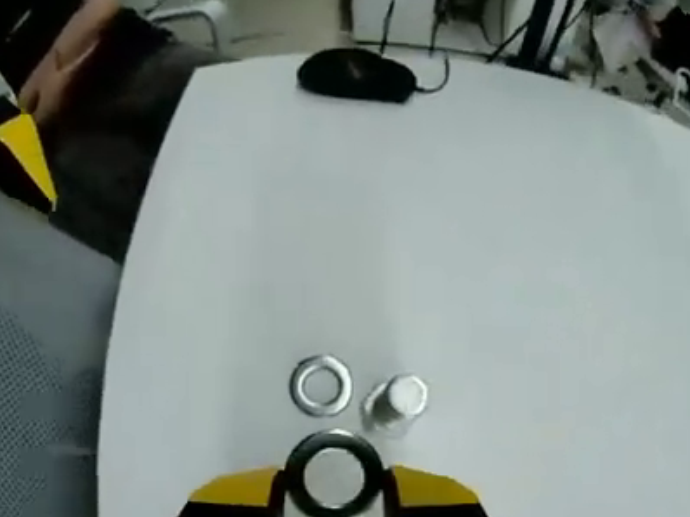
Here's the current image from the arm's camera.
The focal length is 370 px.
The small extra washer at column 330, row 365 and the mouse differ in depth, and the closer of them is the small extra washer.
The mouse at column 338, row 73 lies at a distance from the small extra washer at column 330, row 365 of about 0.257 metres.
The width across the small extra washer at column 330, row 365 works out to 0.035 metres.
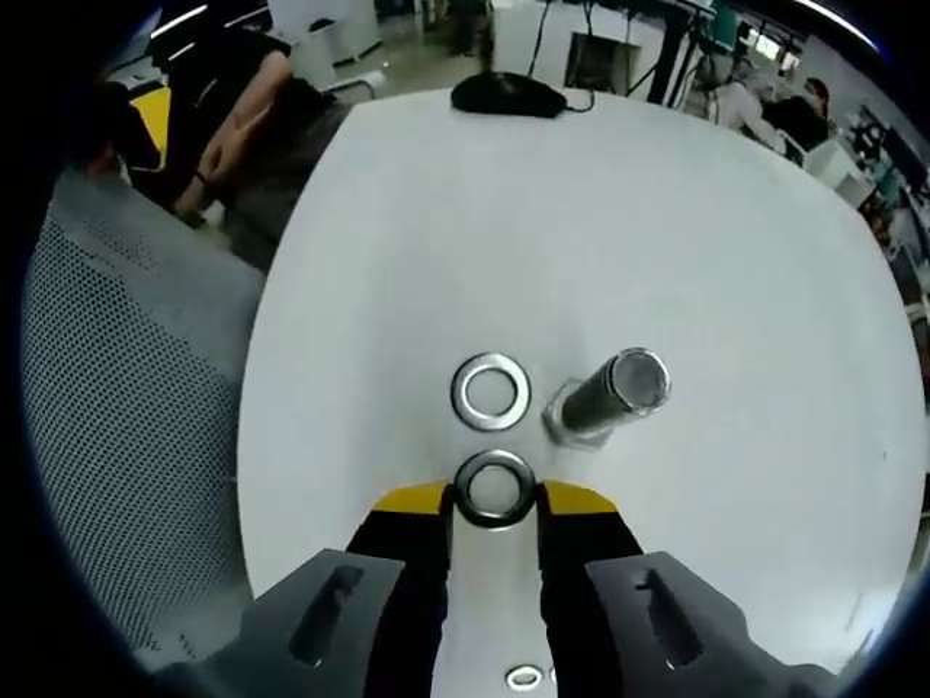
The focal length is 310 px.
The small extra washer at column 486, row 362 and the mouse differ in depth, and the closer of them is the small extra washer.
The mouse at column 486, row 93 lies at a distance from the small extra washer at column 486, row 362 of about 0.255 metres.
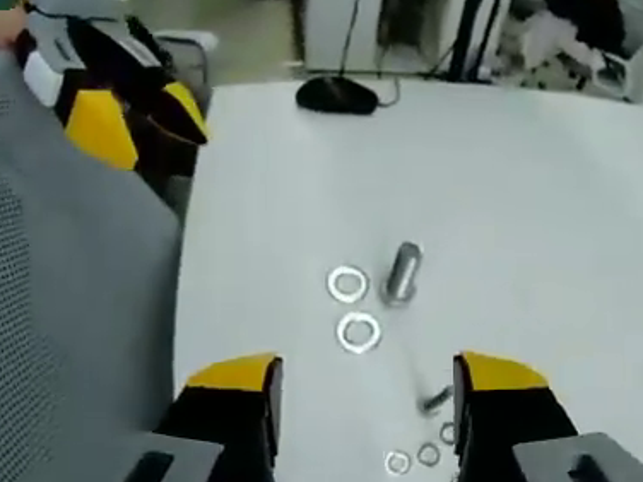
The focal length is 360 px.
The mouse and the washer at column 351, row 318 differ in depth, and the closer of them is the washer.
The washer at column 351, row 318 lies at a distance from the mouse at column 327, row 94 of about 0.303 metres.
